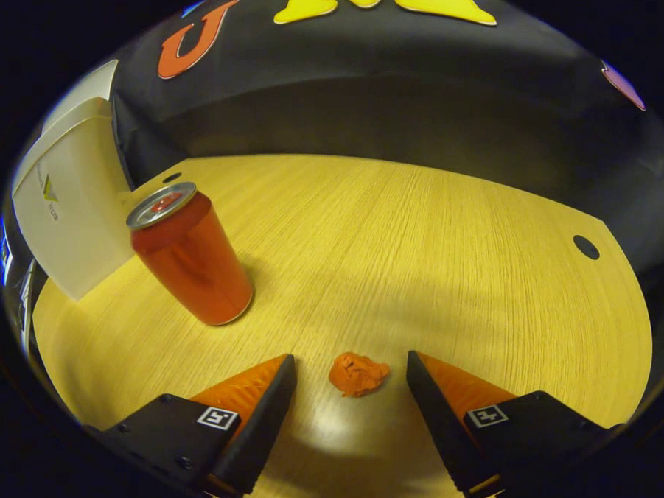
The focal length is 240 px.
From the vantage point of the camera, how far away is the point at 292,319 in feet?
0.552

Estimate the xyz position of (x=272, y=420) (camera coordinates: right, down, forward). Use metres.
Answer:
(-0.031, 0.090, 0.080)

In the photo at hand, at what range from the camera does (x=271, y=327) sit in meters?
0.164

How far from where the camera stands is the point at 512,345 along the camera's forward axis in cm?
12.6

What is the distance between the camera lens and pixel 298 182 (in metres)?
0.340

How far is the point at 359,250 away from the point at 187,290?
15.2 cm

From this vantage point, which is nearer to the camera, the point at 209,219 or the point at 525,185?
the point at 209,219

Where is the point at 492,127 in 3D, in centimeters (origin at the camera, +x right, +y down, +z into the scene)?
(23.6, -21.8, 25.0)

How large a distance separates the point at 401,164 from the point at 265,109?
0.933ft

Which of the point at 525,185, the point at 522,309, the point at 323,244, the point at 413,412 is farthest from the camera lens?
the point at 525,185

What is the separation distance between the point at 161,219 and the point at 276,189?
24.1cm

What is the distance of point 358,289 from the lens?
0.606 feet

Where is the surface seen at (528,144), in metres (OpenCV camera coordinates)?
(0.300, -0.197, 0.236)

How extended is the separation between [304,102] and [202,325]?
40.1 cm

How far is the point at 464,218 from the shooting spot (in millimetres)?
249

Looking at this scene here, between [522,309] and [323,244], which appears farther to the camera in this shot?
[323,244]

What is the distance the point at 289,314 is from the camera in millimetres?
171

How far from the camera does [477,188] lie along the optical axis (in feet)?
1.004

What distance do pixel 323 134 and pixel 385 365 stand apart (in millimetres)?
416

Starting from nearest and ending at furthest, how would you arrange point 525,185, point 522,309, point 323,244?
point 522,309
point 323,244
point 525,185

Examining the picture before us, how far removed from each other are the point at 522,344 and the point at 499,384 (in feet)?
0.147

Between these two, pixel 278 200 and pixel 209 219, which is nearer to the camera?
pixel 209 219

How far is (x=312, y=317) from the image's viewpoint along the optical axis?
16.8 cm
